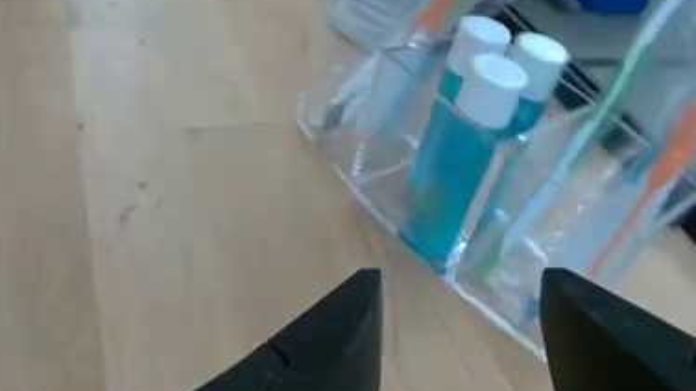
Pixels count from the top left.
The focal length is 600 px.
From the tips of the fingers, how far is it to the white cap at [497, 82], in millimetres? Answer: 130 millimetres
